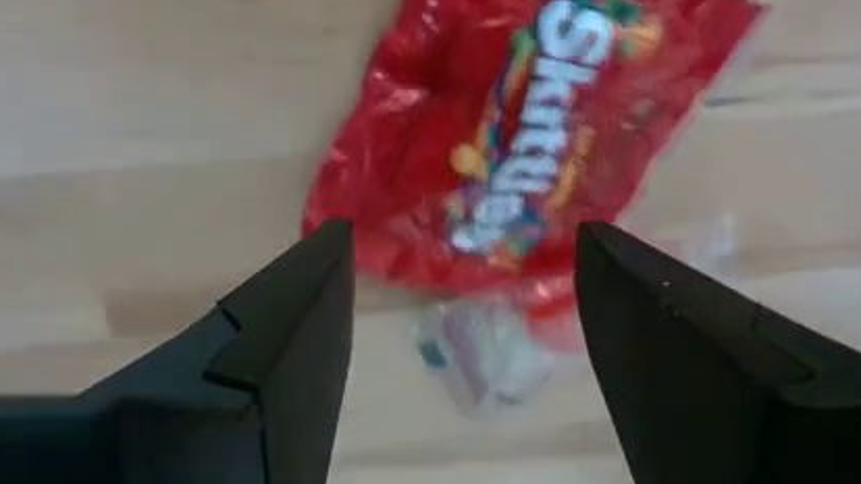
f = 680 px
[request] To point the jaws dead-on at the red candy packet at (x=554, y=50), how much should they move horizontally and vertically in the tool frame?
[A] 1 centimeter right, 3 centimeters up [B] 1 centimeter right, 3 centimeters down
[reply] A
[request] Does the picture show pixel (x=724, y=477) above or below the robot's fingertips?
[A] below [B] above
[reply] A
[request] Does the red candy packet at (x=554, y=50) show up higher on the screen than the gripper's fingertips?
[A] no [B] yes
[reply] B
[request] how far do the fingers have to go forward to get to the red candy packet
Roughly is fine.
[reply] 3 centimeters.
